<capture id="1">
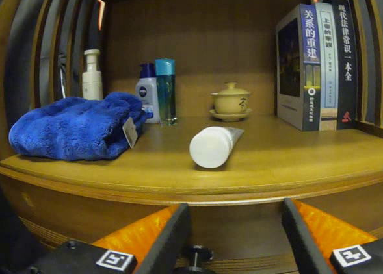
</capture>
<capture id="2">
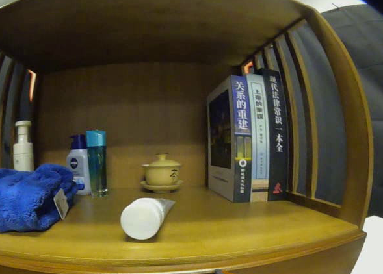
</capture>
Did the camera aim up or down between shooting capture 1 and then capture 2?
up
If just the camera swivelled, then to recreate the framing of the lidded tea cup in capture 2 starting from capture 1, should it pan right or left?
right
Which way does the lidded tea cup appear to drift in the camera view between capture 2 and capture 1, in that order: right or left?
right
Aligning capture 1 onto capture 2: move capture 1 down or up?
down
